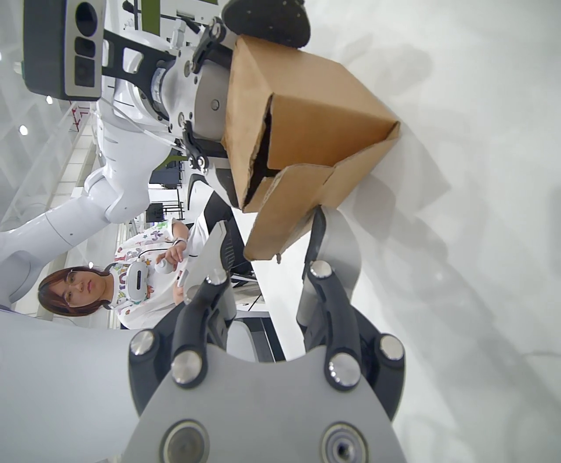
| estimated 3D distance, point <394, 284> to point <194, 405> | 132 mm. |
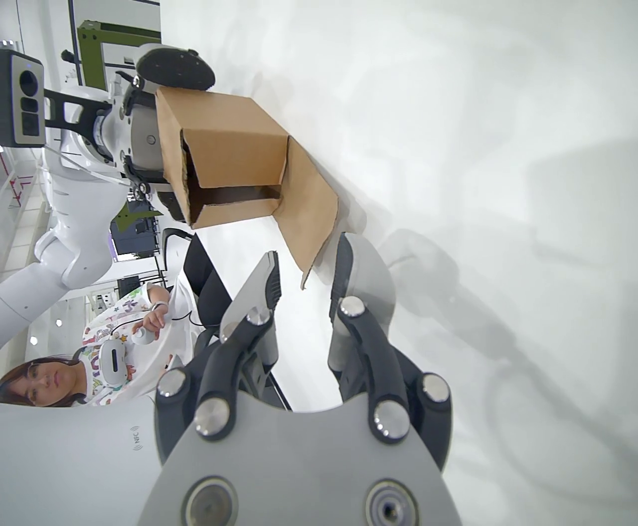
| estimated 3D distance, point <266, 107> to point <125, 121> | 126 mm. |
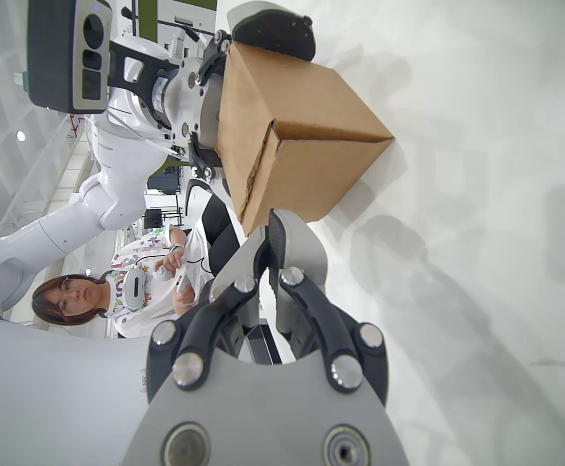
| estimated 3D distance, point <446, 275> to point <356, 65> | 142 mm. |
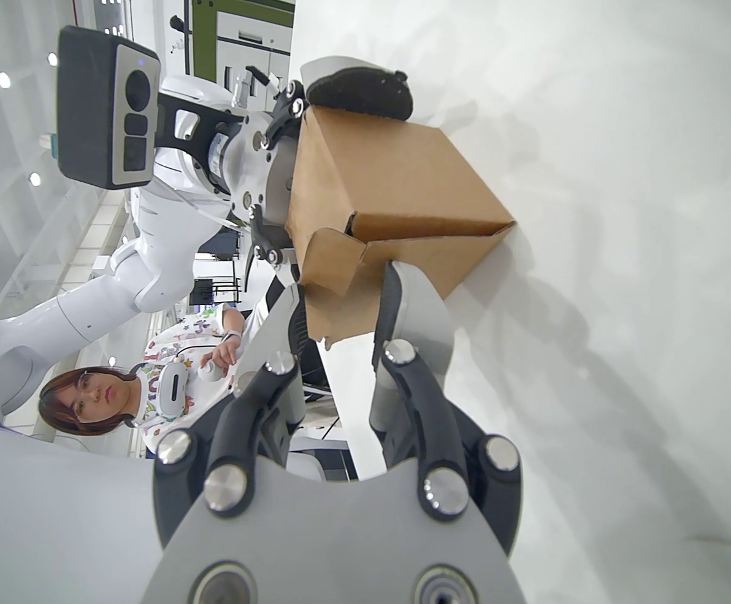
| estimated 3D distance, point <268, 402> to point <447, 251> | 94 mm. |
